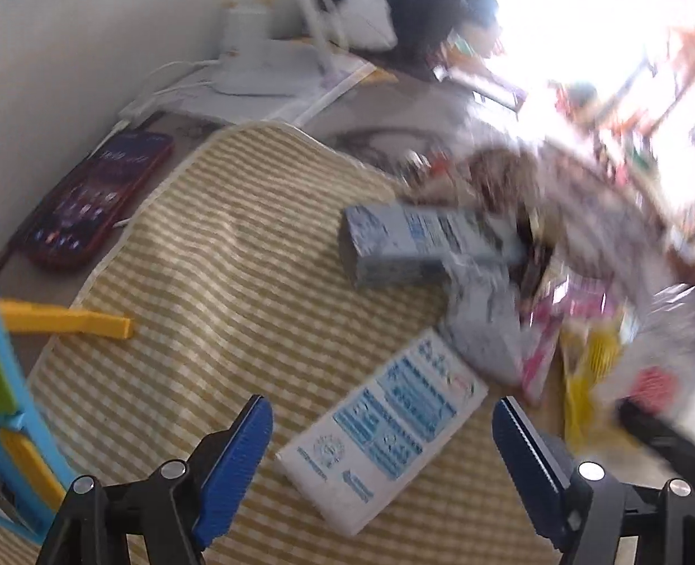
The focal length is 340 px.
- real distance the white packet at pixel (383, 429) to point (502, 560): 12.8cm
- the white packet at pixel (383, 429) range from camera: 15.0cm
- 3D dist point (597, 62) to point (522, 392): 525.6cm
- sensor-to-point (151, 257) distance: 20.7cm
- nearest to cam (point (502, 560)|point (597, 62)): point (502, 560)
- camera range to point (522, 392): 21.6cm
